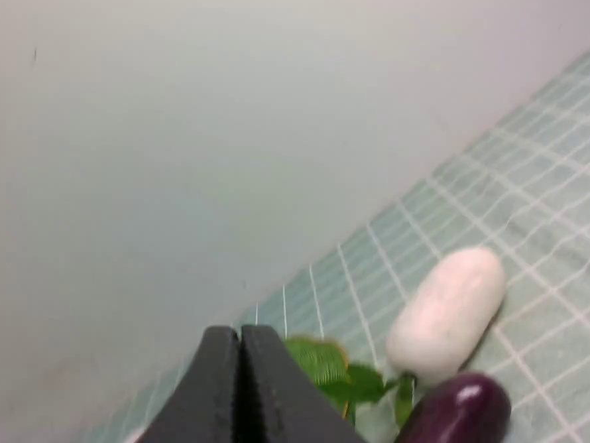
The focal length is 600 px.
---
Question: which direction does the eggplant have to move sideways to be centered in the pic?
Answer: left

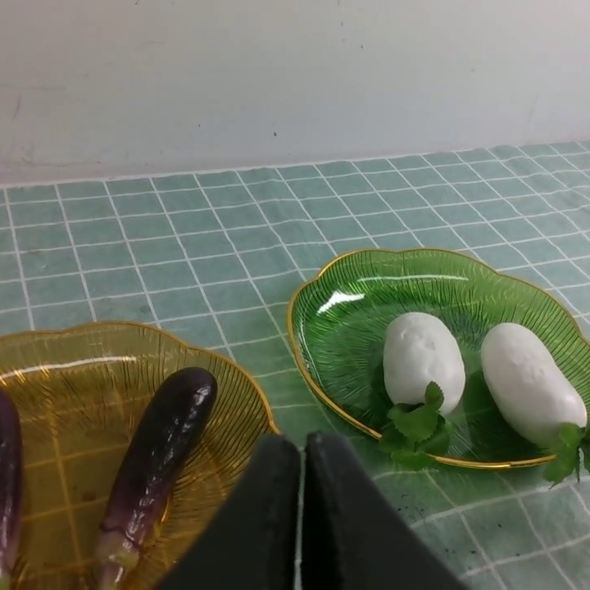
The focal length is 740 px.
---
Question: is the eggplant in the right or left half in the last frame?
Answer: left

